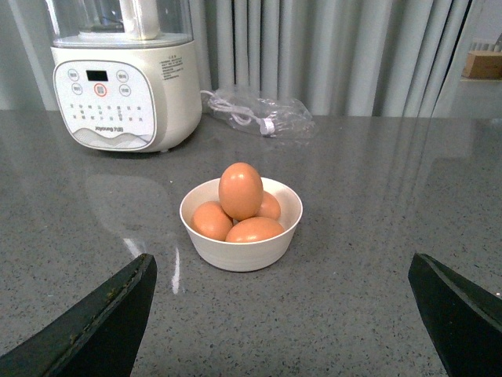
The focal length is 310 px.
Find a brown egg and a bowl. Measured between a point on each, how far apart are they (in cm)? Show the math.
Brown egg: pixel (241, 186), depth ≈ 28.2 cm
Bowl: pixel (236, 257), depth ≈ 26.8 cm
Difference in the image plane ≈ 6.1 cm
Depth difference = 28.2 - 26.8 = 1.4 cm
Straight-line distance = √(difference in the image plane² + depth difference²) = √(6.1² + 1.4²) = 6.3 cm
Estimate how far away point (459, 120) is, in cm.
68.3
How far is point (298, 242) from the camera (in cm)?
32.7
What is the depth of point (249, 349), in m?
0.224
